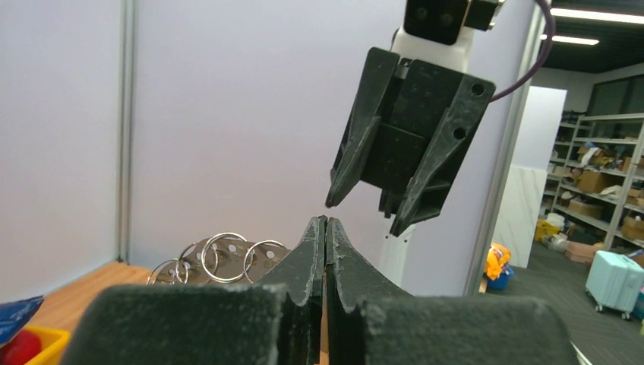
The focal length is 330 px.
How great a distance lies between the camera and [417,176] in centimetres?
20.2

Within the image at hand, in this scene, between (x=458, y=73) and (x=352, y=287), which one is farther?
(x=458, y=73)

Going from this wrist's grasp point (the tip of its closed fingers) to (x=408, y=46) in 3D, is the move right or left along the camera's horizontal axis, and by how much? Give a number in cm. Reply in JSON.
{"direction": "right", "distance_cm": 6.3}

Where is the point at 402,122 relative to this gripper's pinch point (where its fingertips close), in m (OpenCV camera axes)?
(0.059, -0.066, 0.103)

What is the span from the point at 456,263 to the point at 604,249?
4543 mm

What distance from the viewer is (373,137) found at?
243mm

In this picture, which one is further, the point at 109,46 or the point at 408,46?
the point at 109,46

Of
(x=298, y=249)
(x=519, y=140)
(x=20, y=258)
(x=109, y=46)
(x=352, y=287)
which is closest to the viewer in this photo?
(x=352, y=287)

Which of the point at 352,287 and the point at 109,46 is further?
the point at 109,46

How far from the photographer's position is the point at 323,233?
0.126 metres

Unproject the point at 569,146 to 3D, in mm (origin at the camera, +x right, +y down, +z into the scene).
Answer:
(4221, -686, 5686)

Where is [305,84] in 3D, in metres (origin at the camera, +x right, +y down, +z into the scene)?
(-0.058, -0.263, 0.851)

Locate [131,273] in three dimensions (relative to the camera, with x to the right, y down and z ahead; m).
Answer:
(-0.546, 0.244, 0.907)

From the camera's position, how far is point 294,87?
0.857 meters

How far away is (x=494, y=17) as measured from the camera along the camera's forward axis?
218 millimetres

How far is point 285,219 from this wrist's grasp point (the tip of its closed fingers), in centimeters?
78.7

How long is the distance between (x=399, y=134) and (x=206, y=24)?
813mm

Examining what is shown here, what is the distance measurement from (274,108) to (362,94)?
2.231 ft

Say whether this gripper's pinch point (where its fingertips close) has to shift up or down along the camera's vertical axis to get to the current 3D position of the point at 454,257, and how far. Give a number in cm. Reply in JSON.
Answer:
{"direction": "down", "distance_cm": 17.4}

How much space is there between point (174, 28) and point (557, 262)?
15.761ft

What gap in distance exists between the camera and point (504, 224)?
3707 millimetres

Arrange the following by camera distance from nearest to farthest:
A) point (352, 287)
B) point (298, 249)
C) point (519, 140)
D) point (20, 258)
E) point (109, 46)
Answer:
point (352, 287) < point (298, 249) < point (20, 258) < point (109, 46) < point (519, 140)

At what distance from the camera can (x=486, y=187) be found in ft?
2.717

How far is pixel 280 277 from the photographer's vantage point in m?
0.085

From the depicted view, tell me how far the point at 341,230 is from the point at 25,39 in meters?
0.857

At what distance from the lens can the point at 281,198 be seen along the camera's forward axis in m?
0.917

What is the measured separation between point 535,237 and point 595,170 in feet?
4.349
